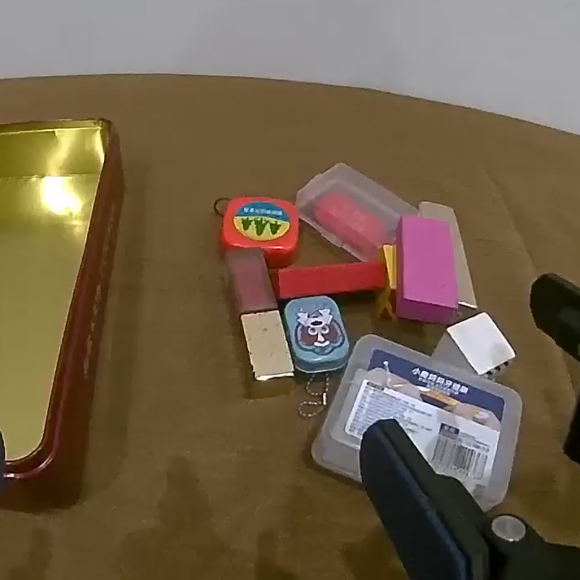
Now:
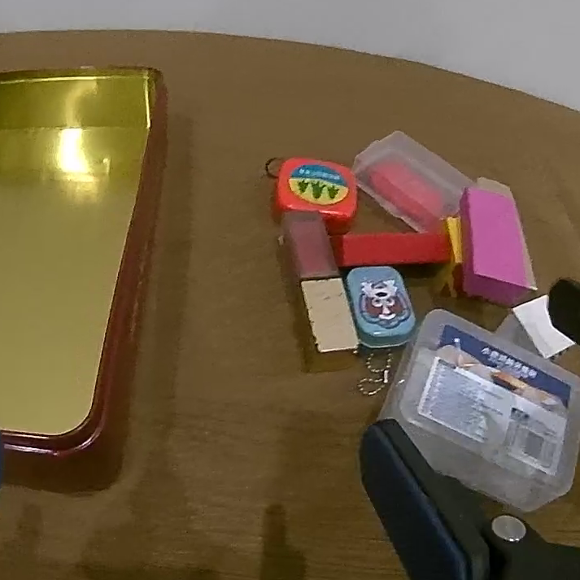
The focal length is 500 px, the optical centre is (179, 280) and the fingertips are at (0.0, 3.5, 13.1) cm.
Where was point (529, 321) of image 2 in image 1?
[465, 339]
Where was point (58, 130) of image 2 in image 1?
[22, 180]
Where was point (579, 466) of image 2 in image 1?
[511, 479]
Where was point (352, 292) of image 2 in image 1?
[289, 323]
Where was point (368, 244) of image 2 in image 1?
[306, 276]
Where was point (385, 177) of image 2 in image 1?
[327, 209]
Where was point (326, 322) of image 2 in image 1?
[264, 352]
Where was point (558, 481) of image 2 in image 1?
[492, 493]
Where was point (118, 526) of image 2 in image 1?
[81, 546]
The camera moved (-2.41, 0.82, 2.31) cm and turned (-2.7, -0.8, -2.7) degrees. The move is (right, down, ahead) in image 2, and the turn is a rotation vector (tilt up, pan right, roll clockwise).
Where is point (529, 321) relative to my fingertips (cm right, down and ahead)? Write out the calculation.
Match in image 1: (465, 339)
Lens distortion: too large to triangulate
Depth by eye ≈ 21.5 cm
Right of the camera ≈ 18.4 cm
Down from the camera ≈ 2.2 cm
Offset = (right, down, depth) − fingertips = (18.4, 2.2, 21.5) − (0.0, 3.5, 13.1) = (18.4, -1.3, 8.4) cm
If I closed now, would that point be between the fingertips? no
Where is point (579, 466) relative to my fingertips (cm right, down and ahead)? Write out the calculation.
Match in image 1: (511, 479)
Lens distortion: too large to triangulate
Depth by eye ≈ 19.0 cm
Right of the camera ≈ 21.5 cm
Down from the camera ≈ 10.0 cm
Offset = (right, down, depth) − fingertips = (21.5, 10.0, 19.0) − (0.0, 3.5, 13.1) = (21.5, 6.5, 5.9) cm
If I closed now, would that point be between the fingertips? no
